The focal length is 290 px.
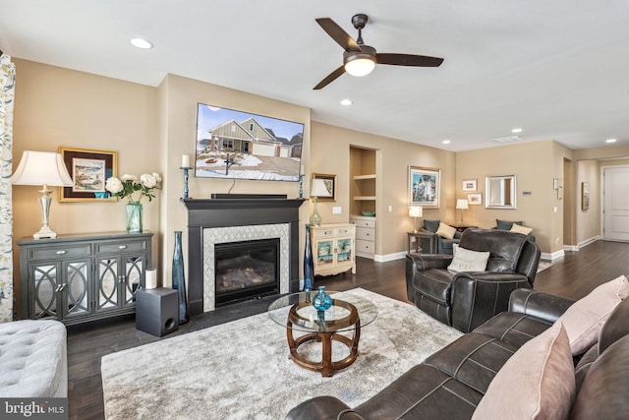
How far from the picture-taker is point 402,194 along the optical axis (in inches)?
265

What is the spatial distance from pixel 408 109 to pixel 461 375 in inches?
155

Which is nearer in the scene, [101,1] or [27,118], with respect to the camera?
[101,1]

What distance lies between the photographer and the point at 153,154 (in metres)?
3.68

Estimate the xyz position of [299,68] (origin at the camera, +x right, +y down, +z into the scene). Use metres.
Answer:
(-0.16, -1.51, 3.12)

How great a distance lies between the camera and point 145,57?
2.93 metres

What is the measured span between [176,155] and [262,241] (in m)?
1.50

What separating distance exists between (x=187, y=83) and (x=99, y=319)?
273 centimetres

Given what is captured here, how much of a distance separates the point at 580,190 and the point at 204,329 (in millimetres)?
10226

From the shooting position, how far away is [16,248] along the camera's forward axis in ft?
9.62

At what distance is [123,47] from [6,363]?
2.63 metres

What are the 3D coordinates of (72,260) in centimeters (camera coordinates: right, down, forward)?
(-236, 49, 286)

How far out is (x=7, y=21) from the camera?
7.74ft

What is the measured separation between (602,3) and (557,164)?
5.88 m

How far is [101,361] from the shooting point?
2.39 metres

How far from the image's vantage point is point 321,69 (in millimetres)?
3146

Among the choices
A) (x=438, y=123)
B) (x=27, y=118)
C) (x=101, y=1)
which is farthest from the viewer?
(x=438, y=123)

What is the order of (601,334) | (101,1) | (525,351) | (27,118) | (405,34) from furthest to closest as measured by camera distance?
(27,118) > (405,34) > (101,1) > (601,334) > (525,351)

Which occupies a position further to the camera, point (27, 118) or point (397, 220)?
point (397, 220)

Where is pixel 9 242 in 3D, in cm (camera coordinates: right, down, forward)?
(-275, 29, 265)

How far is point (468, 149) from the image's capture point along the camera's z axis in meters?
7.62

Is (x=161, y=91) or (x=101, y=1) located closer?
(x=101, y=1)

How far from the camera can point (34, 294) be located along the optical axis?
106 inches
